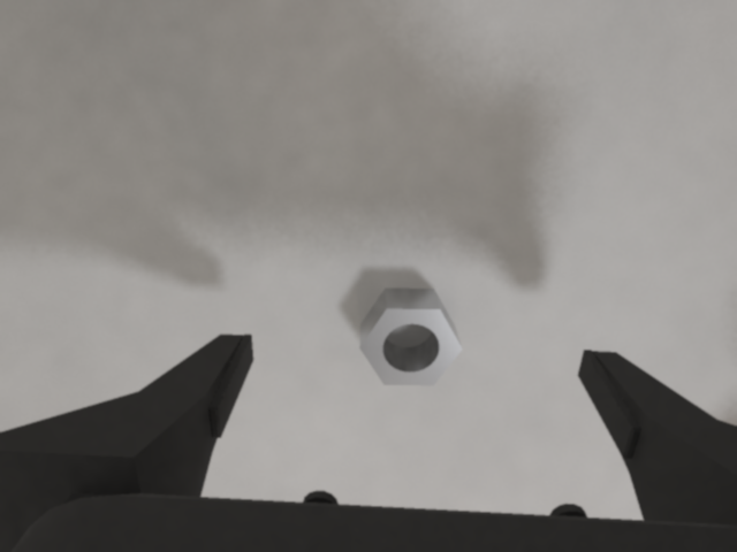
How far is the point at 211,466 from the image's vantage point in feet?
0.610

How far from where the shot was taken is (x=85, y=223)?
0.148 m

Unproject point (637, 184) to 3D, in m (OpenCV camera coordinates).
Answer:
(0.074, -0.025, 0.145)

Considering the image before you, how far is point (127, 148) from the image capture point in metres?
0.140

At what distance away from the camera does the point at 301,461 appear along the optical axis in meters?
0.185

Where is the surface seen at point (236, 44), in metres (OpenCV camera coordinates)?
(-0.033, -0.057, 0.130)

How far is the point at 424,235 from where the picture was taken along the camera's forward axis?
5.93 inches

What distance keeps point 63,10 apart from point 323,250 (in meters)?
0.086

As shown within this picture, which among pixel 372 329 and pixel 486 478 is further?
pixel 486 478

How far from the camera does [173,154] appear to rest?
14.1 centimetres

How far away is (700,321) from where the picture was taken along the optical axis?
6.42 inches

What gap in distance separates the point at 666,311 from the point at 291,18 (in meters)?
0.137

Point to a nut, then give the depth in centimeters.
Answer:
[415,358], 16.0 centimeters

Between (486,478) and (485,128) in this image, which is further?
(486,478)

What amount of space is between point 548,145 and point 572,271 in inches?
1.54

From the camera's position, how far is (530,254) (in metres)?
0.153

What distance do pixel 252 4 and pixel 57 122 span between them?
6.0 centimetres
